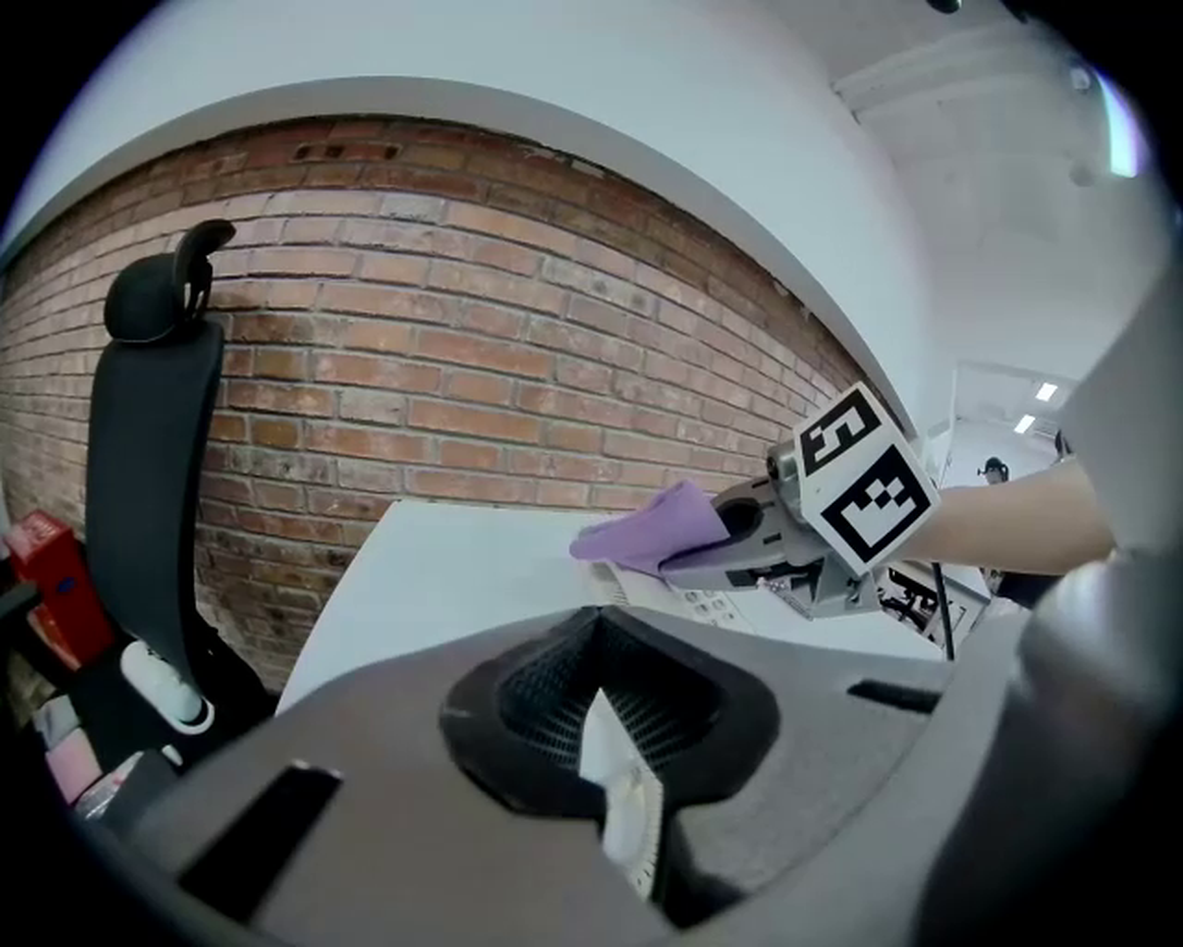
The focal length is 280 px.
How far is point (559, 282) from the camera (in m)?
0.447
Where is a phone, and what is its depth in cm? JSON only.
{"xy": [723, 609], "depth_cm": 27.9}
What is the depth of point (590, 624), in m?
0.097
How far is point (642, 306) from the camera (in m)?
0.518
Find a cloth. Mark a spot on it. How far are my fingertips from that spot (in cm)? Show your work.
Where the fingertips would meet: at (613, 600), depth ~ 11.0 cm
Cloth: at (644, 533), depth ~ 21.2 cm
Ahead = object depth - fingertip depth = 21.2 - 11.0 = 10.2 cm
Right of the fingertips ~ 3.1 cm
Down from the fingertips ~ -0.5 cm
Distance = sqrt(ahead**2 + right**2 + down**2) = sqrt(10.2**2 + 3.1**2 + (-0.5)**2) = 10.7 cm
